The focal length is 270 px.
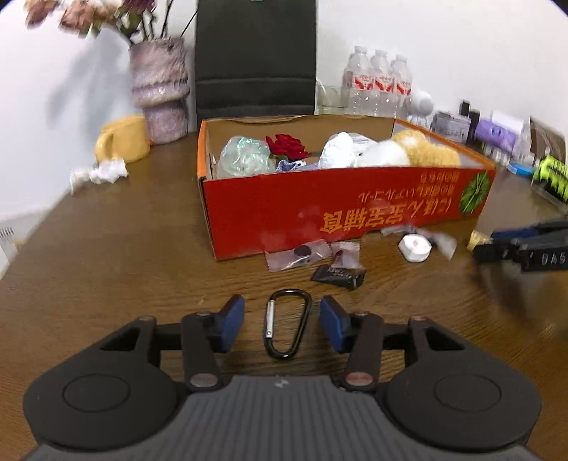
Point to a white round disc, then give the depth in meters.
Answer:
(415, 248), 0.212 meters

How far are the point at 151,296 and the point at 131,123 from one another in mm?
380

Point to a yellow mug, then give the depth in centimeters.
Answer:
(123, 138), 39.8 centimeters

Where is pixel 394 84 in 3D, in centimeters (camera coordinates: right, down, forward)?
(29.6, -40.6, 57.3)

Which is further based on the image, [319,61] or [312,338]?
[319,61]

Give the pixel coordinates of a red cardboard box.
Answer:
(348, 209)

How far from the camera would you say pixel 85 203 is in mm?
301

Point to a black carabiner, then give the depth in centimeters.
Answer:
(287, 326), 16.1 centimeters

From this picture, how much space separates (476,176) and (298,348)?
0.256m

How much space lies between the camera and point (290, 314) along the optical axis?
0.553 feet

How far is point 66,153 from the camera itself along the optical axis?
55.0 cm

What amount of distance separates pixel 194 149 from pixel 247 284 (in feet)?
1.211

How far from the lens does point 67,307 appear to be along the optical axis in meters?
0.159

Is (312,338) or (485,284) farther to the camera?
(485,284)

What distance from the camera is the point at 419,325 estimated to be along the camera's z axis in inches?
3.42

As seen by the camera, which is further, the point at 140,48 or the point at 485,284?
the point at 140,48

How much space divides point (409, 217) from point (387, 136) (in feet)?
0.851

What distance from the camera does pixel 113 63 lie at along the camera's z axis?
45.9 cm

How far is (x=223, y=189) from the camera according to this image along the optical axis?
0.172m

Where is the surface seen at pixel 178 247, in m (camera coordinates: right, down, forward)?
(-0.093, 0.009, 0.225)

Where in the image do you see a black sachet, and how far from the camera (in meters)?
(338, 275), 0.187 meters

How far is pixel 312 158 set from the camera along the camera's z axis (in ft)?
1.331
